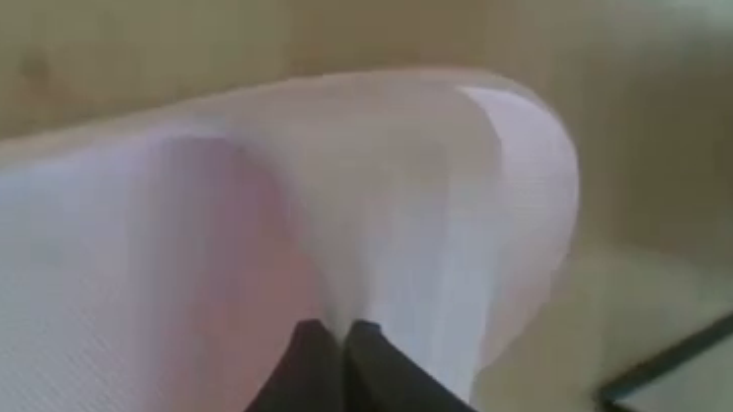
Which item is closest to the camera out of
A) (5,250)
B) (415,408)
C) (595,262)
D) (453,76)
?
(415,408)

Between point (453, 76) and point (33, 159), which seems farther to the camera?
point (453, 76)

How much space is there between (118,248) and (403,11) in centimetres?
10.7

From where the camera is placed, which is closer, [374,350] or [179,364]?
[374,350]

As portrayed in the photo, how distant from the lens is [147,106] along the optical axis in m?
0.15

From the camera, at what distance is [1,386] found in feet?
0.42

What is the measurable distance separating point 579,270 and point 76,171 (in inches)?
7.73

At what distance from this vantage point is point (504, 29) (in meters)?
0.22

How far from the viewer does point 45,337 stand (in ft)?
0.43

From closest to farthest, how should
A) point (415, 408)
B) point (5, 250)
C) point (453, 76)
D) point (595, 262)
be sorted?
point (415, 408)
point (5, 250)
point (453, 76)
point (595, 262)

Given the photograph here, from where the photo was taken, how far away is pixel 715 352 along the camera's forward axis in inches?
13.64

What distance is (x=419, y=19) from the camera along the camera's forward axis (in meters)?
0.20

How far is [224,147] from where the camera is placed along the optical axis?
0.15 m

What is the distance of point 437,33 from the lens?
205 millimetres

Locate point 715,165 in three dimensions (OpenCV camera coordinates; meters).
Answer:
(0.152, -0.017, 0.311)

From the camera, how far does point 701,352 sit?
335mm

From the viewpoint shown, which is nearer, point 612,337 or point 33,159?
point 33,159

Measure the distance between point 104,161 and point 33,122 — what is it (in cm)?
2.1

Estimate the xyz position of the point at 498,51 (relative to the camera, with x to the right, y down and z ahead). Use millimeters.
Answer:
(41, -49, 221)

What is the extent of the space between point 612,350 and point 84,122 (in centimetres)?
23.5

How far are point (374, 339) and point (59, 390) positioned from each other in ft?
0.27

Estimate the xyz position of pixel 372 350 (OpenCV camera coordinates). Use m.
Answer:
(0.001, 0.020, 0.090)

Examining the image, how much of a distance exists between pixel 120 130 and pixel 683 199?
247mm
